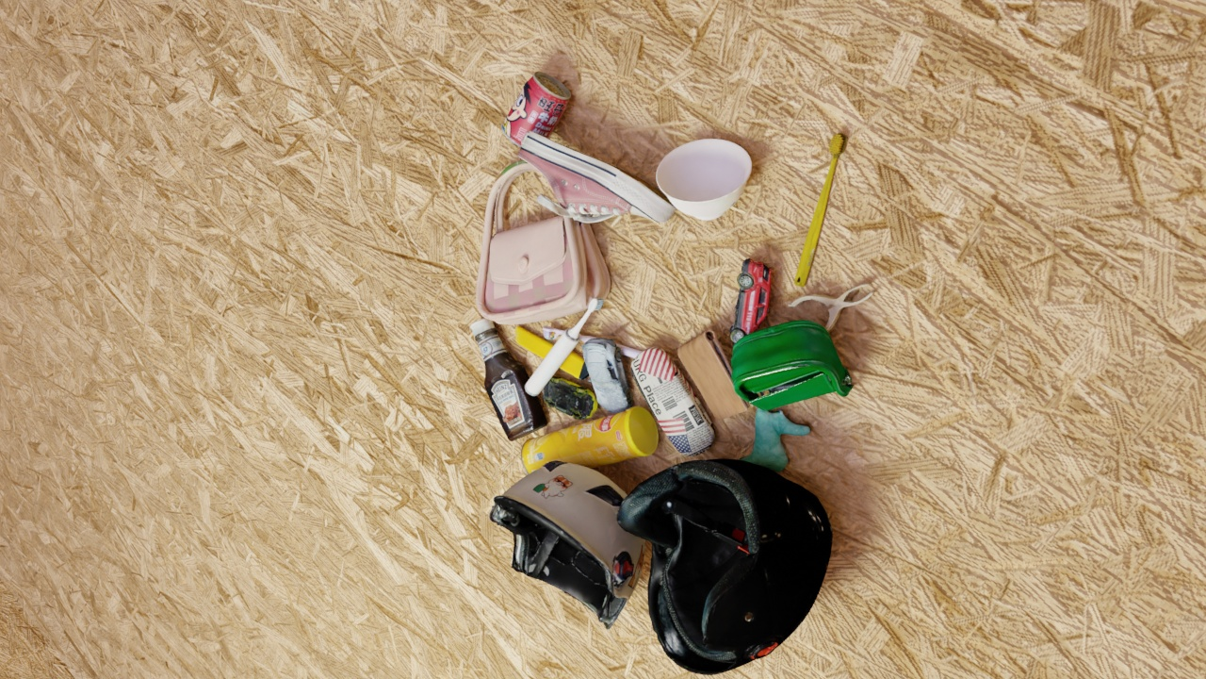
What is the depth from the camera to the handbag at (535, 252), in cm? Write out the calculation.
Opposite edges: (522, 162), (522, 324)
True size parallel to the image plane ≈ 23.7 cm
Size in the image = 324 - 162 = 162 px
Focal length ≈ 860 px
Depth = focal length · true size / size in the image = 860 · 23.7 / 162 = 125.8 cm
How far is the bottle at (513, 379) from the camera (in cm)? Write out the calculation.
Opposite edges: (479, 319), (529, 433)
True size parallel to the image plane ≈ 19.6 cm
Size in the image = √((529 - 479)² + (433 - 319)²) = 124 px
Depth = focal length · true size / size in the image = 860 · 19.6 / 124 = 135.9 cm
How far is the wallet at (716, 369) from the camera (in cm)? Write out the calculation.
Opposite edges: (692, 338), (731, 416)
True size parallel to the image plane ≈ 11.5 cm
Size in the image = √((731 - 692)² + (416 - 338)²) = 87 px
Depth = focal length · true size / size in the image = 860 · 11.5 / 87 = 113.7 cm
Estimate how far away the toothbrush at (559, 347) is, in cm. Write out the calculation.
Opposite edges: (597, 298), (529, 394)
True size parallel to the image plane ≈ 17.0 cm
Size in the image = √((597 - 529)² + (394 - 298)²) = 118 px
Depth = focal length · true size / size in the image = 860 · 17.0 / 118 = 123.9 cm
